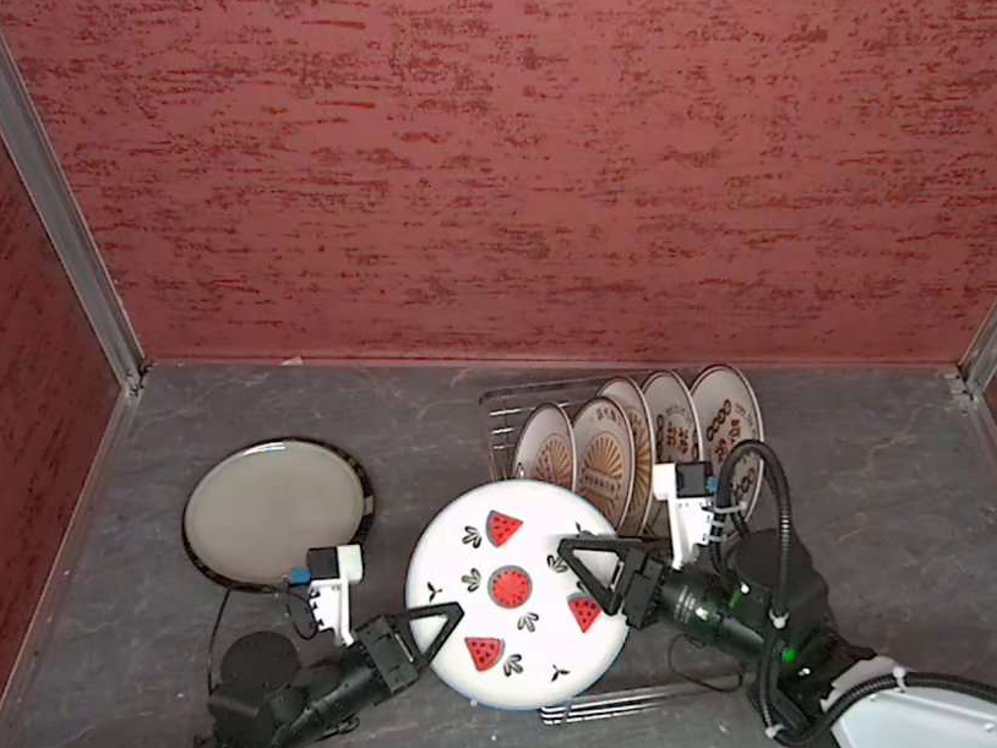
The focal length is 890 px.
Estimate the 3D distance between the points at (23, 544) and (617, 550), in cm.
70.7
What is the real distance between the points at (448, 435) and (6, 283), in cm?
54.1
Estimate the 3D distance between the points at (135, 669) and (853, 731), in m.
0.723
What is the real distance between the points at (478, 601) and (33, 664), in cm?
54.6
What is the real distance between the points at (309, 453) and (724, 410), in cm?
51.2
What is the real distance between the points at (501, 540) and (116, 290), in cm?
69.9
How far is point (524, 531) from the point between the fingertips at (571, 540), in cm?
4.6
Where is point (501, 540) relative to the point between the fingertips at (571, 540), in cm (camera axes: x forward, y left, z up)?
1.5, 6.4, -0.2
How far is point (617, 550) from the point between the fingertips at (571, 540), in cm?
7.9
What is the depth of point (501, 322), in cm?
123.2
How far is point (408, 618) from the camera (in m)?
0.797
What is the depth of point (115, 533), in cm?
106.7
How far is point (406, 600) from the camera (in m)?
0.804
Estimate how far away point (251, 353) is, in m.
1.291
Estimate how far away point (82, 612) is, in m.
0.987
